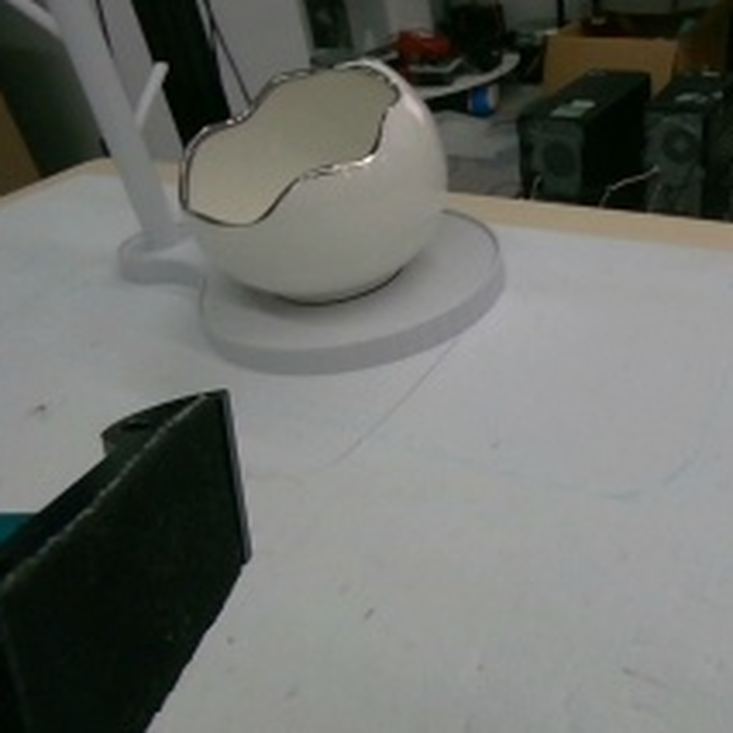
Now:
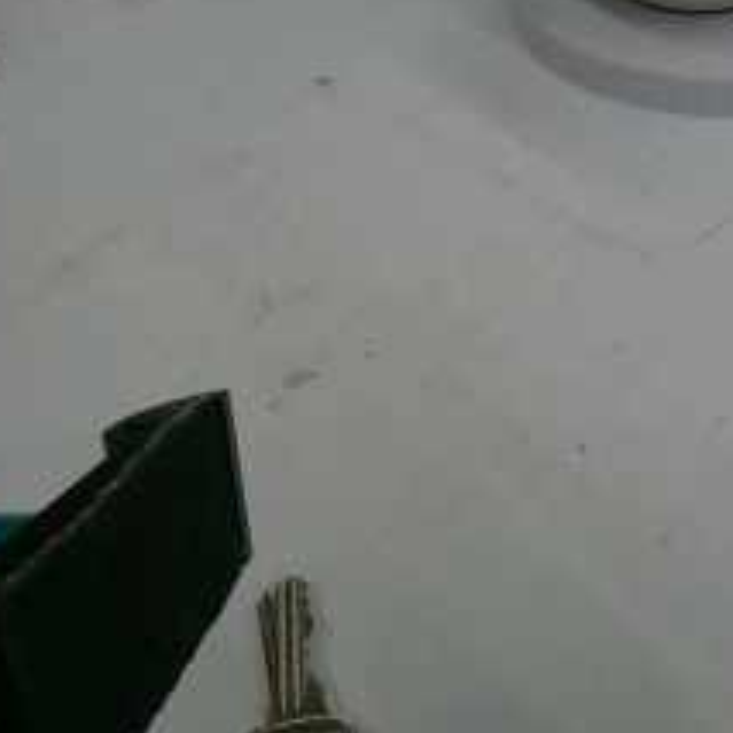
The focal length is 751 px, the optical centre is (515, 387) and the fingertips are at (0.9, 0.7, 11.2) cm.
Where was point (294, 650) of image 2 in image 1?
out of view
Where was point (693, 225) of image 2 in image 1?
[334, 451]
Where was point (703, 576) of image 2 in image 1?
[322, 711]
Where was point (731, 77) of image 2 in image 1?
[360, 340]
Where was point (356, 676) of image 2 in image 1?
out of view
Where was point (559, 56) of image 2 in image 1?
[234, 353]
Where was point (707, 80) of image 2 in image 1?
[343, 346]
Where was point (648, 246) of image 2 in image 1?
[298, 474]
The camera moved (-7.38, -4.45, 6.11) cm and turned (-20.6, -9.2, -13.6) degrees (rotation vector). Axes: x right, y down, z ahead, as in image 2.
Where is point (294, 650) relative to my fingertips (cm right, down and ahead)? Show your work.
Match in image 1: out of view, so can't triangulate
Estimated depth ≈ 16.5 cm
Right of the camera = (x - centre x) · depth / focal length = (294 - 515) · 16.5 / 751 = -4.9 cm
Down from the camera = (y - centre y) · depth / focal length = (650 - 387) · 16.5 / 751 = 5.8 cm
From the fingertips = (right, down, depth) - fingertips = (-4.9, 5.8, 16.5) - (0.9, 0.7, 11.2) = (-5.8, 5.1, 5.3) cm
Would closing now pinch that exact spot? no
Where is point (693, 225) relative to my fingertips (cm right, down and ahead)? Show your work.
Match in image 1: (334, 451)
Lens distortion: small
Corrected for the turn = (334, 451) rotated by (20.6, 9.2, 13.6) degrees = (476, 148)
Shift in x = 476 - 693 = -217 px
Pixels from centre = 476 - 515 = -39 px
Depth = (focal length · move right - pixels from centre · move ahead) / shift = (751 · (-7.38) - (-39) · 6.11) / (-217) = (-5542.38 - (-238.29)) / (-217) = -5304.09 / (-217) = 24.4 cm
Right of the camera = (x - centre x) · depth / focal length = (693 - 515) · 24.4 / 751 = 5.8 cm
Down from the camera = (y - centre y) · depth / focal length = (225 - 387) · 24.4 / 751 = -5.3 cm
From the fingertips = (right, down, depth) - fingertips = (5.8, -5.3, 24.4) - (0.9, 0.7, 11.2) = (4.9, -6.0, 13.2) cm
Would closing now pinch that exact spot? no
